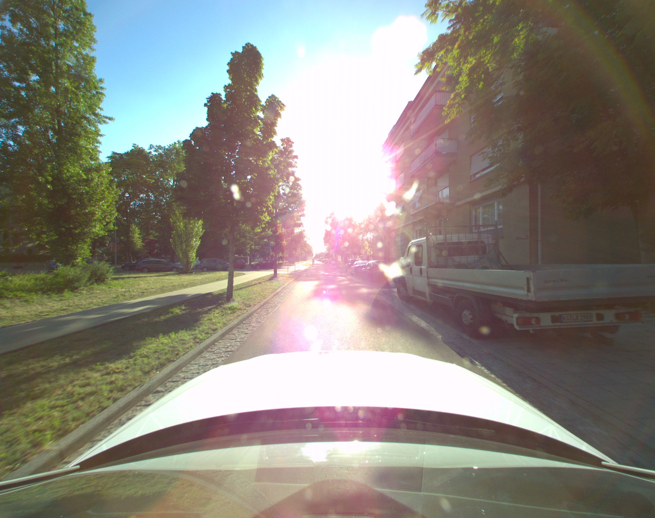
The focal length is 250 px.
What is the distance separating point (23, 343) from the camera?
13.7 ft

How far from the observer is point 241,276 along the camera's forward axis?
19.2 m

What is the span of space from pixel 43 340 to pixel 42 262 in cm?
5566

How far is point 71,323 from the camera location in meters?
5.46

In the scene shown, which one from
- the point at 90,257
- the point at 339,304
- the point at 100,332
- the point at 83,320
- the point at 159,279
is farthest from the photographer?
the point at 90,257

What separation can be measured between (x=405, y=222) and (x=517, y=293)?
1973cm

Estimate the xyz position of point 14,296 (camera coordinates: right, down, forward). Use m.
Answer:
(-9.58, 1.17, 7.39)

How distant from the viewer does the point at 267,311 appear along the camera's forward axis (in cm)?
721

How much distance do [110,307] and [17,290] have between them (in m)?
3.63

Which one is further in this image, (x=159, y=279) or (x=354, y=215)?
(x=354, y=215)

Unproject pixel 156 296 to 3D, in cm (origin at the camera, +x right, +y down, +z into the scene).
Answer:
(-663, 144, 927)

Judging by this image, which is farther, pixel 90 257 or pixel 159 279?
pixel 90 257

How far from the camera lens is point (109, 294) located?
31.2 feet

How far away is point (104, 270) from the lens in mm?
11325

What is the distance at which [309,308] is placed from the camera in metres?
7.40

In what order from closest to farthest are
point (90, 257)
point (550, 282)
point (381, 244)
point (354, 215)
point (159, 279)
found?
1. point (550, 282)
2. point (159, 279)
3. point (90, 257)
4. point (381, 244)
5. point (354, 215)

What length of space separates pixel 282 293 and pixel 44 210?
1682 centimetres

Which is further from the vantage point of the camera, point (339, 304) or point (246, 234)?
point (246, 234)

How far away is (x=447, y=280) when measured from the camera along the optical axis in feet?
18.4

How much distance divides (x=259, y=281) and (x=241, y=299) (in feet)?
26.1

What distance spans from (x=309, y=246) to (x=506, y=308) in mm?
68104

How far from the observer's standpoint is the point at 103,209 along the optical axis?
17540 millimetres

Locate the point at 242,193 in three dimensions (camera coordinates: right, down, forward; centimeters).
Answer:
(-257, -181, 705)
